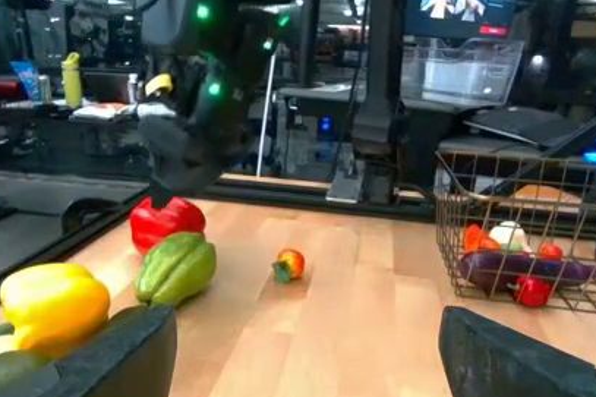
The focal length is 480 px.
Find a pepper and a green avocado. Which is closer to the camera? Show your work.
Pepper: pixel (180, 261), depth ≈ 46.6 cm
Green avocado: pixel (13, 364), depth ≈ 31.6 cm
Comparison: 31.6 < 46.6
Closer to the camera: green avocado
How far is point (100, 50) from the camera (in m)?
3.57
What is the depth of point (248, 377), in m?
0.38
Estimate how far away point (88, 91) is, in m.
2.39
